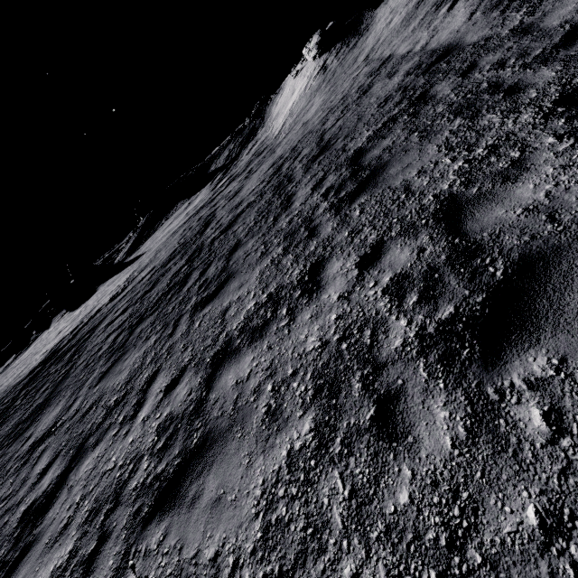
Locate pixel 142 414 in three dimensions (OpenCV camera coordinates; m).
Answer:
(-2.67, 2.30, 5.27)

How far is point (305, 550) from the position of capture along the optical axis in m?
2.24

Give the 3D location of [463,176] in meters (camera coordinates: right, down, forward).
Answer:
(2.51, -1.61, 4.15)

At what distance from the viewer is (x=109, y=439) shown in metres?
5.51

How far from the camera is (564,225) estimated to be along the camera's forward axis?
2.72 m

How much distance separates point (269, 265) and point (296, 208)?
2.11 meters

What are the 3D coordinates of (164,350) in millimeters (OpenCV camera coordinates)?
(-2838, 1414, 6605)

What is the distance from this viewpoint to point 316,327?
154 inches

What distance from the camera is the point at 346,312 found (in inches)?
147

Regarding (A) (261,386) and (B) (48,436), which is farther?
(B) (48,436)

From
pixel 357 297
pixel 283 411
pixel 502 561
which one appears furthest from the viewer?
pixel 357 297

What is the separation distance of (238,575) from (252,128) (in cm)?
3634

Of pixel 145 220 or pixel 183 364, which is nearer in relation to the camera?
pixel 183 364

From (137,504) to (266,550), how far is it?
232 centimetres

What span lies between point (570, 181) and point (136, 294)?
13.4 m

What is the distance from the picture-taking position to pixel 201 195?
28.3 meters

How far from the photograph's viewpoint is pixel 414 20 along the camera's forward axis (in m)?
12.1

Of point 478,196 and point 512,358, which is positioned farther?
point 478,196

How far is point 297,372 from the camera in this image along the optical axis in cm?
357

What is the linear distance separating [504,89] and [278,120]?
69.6 ft

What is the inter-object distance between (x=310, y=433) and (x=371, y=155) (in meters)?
6.18

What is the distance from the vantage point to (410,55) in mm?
10117

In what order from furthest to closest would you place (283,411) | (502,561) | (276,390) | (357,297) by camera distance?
(357,297), (276,390), (283,411), (502,561)
